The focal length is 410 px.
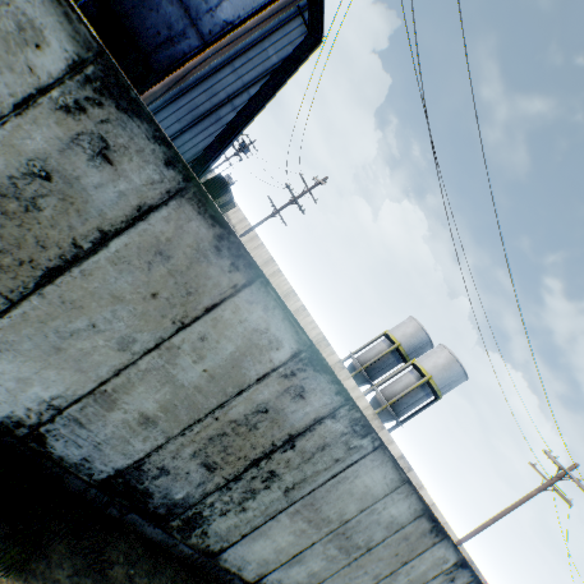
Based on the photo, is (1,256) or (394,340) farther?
(394,340)

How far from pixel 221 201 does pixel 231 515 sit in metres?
63.2

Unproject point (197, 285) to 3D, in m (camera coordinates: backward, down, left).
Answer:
(-4.51, -0.06, 1.04)

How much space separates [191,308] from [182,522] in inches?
140

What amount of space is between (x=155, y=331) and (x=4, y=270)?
4.95 feet

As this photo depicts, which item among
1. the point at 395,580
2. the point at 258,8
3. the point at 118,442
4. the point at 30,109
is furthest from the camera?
the point at 258,8

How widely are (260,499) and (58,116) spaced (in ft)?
18.4

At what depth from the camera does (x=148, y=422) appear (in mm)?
5084

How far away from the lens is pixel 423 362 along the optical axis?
37.9 m

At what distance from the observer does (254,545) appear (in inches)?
262

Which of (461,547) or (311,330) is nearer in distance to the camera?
(461,547)

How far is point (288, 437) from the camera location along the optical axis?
584 cm

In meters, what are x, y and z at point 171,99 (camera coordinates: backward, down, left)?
(-19.26, -8.82, 5.52)

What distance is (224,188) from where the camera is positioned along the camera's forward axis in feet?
208

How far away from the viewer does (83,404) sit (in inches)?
187

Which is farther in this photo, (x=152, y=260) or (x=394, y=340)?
(x=394, y=340)

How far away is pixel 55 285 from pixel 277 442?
354cm

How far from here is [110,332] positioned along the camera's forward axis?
4468 mm

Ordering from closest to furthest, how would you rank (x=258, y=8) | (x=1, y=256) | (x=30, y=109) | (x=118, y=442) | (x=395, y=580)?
(x=30, y=109) < (x=1, y=256) < (x=118, y=442) < (x=395, y=580) < (x=258, y=8)

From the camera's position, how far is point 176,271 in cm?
438

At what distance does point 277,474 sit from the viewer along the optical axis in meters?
6.11

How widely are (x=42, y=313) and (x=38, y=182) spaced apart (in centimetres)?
132

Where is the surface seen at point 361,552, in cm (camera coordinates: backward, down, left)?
(-764, 501, -132)
